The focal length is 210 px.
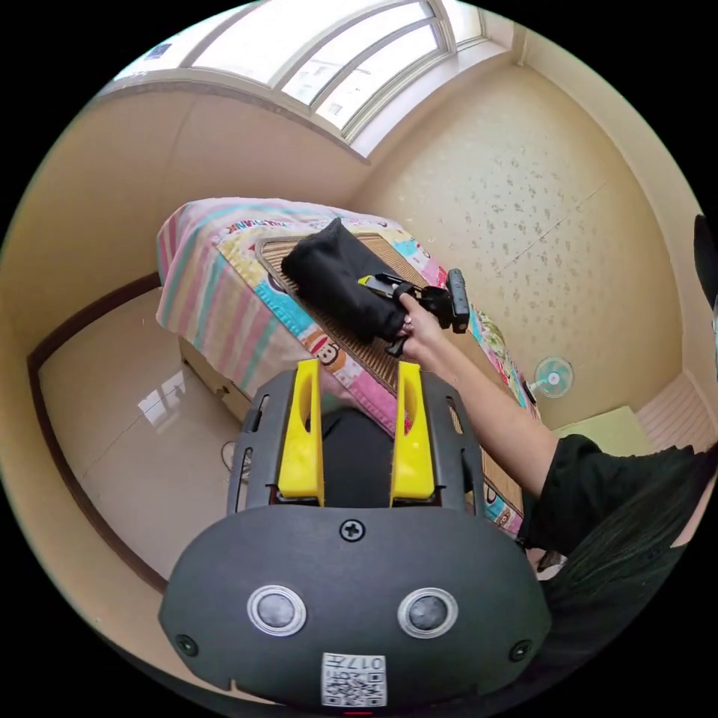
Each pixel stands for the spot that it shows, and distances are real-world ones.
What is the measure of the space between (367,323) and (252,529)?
287 mm

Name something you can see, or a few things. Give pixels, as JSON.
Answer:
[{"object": "bed", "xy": [225, 299]}]

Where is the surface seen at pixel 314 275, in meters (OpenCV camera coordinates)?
(-0.072, -0.127, 0.281)

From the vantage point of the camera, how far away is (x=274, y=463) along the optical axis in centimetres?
6.6

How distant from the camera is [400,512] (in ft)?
0.160

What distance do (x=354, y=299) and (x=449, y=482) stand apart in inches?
10.42

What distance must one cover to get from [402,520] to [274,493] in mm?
43

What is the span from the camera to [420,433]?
7.9 centimetres

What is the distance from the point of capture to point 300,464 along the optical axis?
0.067 m

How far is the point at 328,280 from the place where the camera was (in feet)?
0.926

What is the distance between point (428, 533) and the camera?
0.142 ft

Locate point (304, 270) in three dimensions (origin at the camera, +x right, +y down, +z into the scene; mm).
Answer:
(-87, -136, 280)

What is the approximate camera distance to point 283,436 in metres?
0.076

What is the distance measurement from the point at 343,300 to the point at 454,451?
0.846ft

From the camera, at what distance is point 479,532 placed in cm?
4.2
